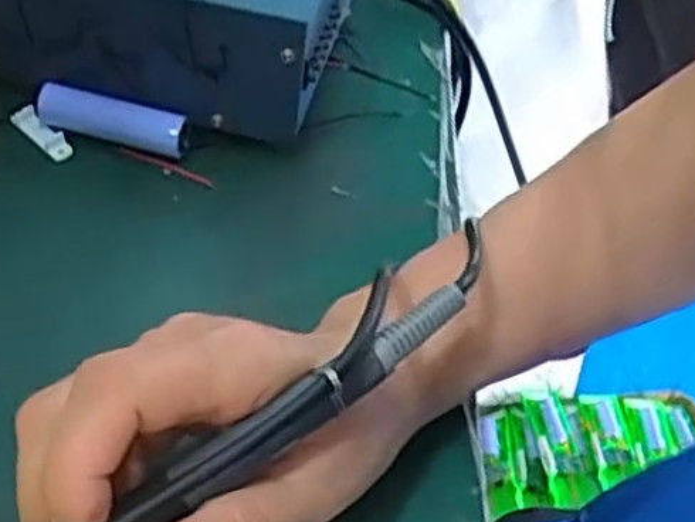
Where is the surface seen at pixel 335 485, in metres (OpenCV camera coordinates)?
(-0.003, 0.063, 0.258)

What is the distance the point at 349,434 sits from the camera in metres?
0.26

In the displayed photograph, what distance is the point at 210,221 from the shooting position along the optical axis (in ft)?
1.31

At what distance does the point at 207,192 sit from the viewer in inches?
15.84

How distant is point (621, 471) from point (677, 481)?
849 mm

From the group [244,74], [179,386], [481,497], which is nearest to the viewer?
[179,386]

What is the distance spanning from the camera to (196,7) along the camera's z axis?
0.37 meters

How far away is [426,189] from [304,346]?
7.01 inches

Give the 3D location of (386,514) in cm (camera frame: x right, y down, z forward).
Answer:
(1.3, 8.6, 31.3)

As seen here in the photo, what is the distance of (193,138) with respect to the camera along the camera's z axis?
0.41 meters

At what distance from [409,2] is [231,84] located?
12.0cm

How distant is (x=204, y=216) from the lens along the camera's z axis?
39.9cm

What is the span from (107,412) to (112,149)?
0.717 ft

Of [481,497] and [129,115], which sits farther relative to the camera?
[129,115]

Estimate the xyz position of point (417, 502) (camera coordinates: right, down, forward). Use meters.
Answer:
(0.024, 0.083, 0.318)

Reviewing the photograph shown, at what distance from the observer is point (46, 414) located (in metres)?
0.23

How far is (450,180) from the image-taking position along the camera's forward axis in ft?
1.37

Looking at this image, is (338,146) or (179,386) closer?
(179,386)

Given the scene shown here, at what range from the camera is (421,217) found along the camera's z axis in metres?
0.41

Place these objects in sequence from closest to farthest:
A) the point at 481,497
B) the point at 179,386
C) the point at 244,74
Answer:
1. the point at 179,386
2. the point at 481,497
3. the point at 244,74

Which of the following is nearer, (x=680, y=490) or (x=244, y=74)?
(x=680, y=490)

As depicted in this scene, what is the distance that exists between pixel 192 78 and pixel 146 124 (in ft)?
0.10

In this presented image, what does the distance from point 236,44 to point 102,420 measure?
209mm
